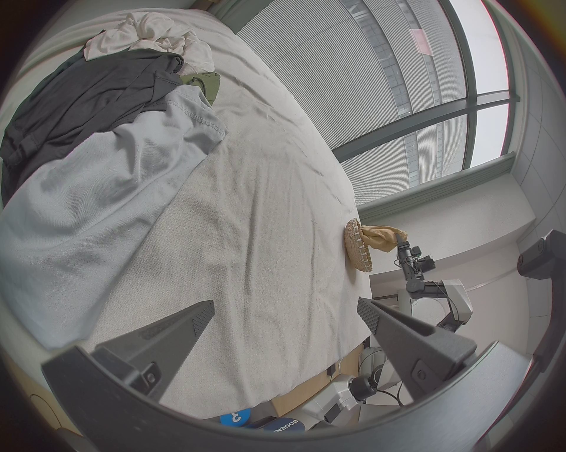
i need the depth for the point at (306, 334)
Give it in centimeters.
The point at (306, 334) sits 30.5 cm from the camera.
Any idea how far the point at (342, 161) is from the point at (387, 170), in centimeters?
The actual distance between the point at (342, 161) and the point at (387, 170) is close to 54.5 cm.
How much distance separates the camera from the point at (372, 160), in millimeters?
The z-distance from the camera to the point at (372, 160) is 1323 mm.
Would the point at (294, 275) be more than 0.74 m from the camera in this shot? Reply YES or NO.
NO
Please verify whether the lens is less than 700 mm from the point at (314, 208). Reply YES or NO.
YES
